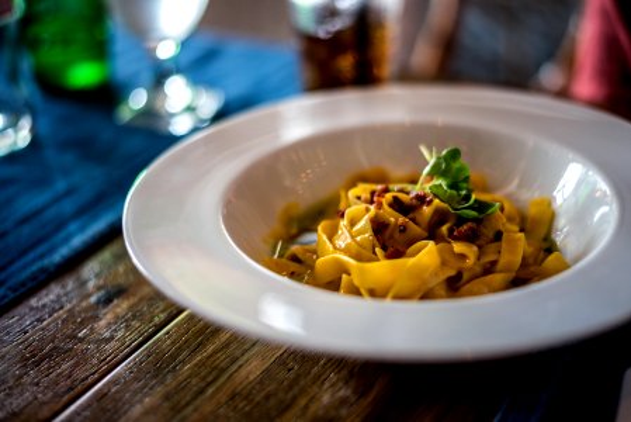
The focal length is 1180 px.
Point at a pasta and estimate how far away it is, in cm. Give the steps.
Pixel: (423, 238)
Endpoints: (277, 246), (550, 232)
Size in pixels = sqrt((550 - 277)**2 + (246 - 232)**2) = 273 px
Physical size ~ 12.1 cm
Depth = focal length * physical size / size in pixels = 1180 * 12.1 / 273 = 52.3 cm
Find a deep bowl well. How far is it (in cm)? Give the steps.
Pixel: (405, 156)
Endpoints: (239, 176), (610, 187)
Size in pixels = sqrt((610 - 239)**2 + (187 - 176)**2) = 371 px
Physical size ~ 18.5 cm
Depth = focal length * physical size / size in pixels = 1180 * 18.5 / 371 = 58.8 cm
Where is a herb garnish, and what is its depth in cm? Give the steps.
Pixel: (453, 183)
Endpoints: (420, 146), (482, 215)
Size in pixels = sqrt((482 - 420)**2 + (215 - 146)**2) = 93 px
Physical size ~ 4.1 cm
Depth = focal length * physical size / size in pixels = 1180 * 4.1 / 93 = 52.0 cm
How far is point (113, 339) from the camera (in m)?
0.51
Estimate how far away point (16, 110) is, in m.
0.70
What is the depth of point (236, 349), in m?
0.49
